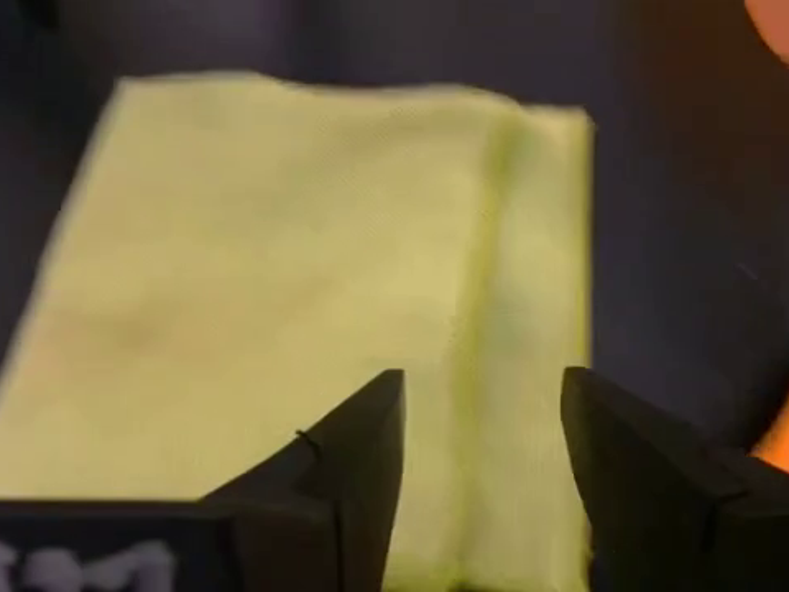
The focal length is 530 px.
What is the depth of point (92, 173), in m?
0.198
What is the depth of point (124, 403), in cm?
16.6
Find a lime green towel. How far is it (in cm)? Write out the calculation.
Position in the image: (314, 237)
Edge pixels: (26, 312), (584, 349)
Size in pixels = √((584 − 26)² + (349 − 312)²) = 559 px
Actual size ≈ 18.7 cm
Depth = focal length × actual size / size in pixels = 530 × 18.7 / 559 = 17.7 cm
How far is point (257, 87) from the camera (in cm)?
21.1
